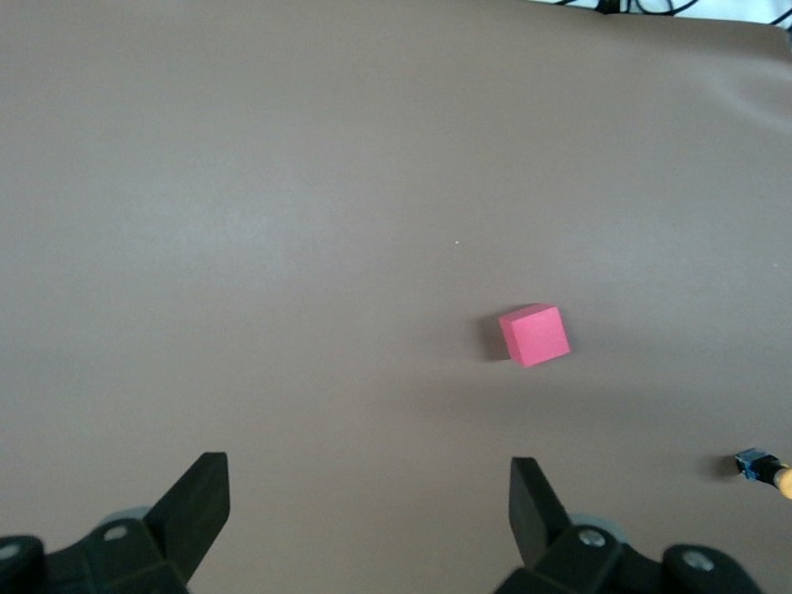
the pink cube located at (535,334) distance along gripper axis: 41.5 cm.
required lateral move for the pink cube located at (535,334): Right.
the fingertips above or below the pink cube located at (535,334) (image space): Below.
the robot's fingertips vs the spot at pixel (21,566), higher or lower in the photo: Higher.
